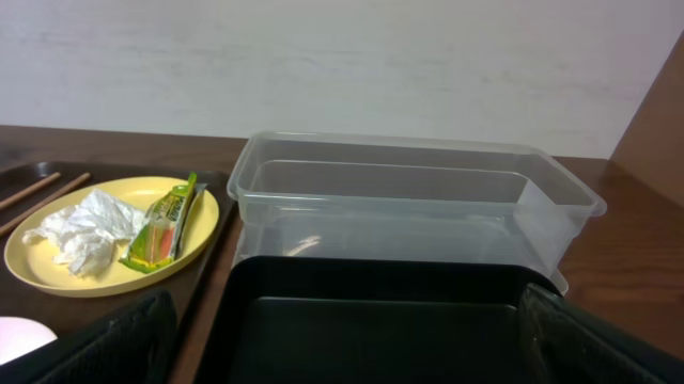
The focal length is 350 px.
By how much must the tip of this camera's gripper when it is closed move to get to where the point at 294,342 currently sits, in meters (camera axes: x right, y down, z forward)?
(-0.034, 0.082, 0.169)

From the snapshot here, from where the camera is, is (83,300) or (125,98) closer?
(83,300)

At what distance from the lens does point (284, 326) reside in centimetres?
27.6

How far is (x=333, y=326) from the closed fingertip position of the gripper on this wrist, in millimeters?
199

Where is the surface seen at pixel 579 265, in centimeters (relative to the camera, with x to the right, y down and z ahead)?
(25.2, 7.8, 36.0)

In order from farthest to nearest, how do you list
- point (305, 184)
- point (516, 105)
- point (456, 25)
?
point (516, 105) → point (456, 25) → point (305, 184)

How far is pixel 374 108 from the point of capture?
1.849ft

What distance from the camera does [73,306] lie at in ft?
0.92

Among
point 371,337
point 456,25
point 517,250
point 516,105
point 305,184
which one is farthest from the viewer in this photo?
point 516,105

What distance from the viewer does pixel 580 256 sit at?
372 mm

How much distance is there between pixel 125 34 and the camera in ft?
1.68

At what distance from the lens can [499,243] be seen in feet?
0.98

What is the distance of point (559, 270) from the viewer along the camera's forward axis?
0.35m

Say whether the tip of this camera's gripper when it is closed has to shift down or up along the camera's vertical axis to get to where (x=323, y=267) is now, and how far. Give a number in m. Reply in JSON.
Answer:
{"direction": "down", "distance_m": 0.029}

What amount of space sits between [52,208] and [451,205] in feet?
1.33

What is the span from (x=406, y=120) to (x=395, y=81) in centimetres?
6.6

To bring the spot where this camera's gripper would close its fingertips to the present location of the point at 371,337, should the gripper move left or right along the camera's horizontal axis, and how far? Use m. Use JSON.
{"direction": "right", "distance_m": 0.026}

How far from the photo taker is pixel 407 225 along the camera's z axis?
29.0 centimetres

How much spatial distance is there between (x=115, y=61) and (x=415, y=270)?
1.791ft

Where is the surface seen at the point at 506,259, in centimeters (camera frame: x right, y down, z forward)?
(14.9, 6.2, 30.9)

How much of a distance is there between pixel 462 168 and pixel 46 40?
62.8cm

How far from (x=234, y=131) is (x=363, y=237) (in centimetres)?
38.1

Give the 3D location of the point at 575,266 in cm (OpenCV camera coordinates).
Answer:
(24.6, 7.9, 35.8)

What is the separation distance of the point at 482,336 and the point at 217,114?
497mm

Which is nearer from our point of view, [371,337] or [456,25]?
[371,337]

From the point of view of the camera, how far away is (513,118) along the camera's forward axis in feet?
1.87

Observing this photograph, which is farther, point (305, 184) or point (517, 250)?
point (305, 184)
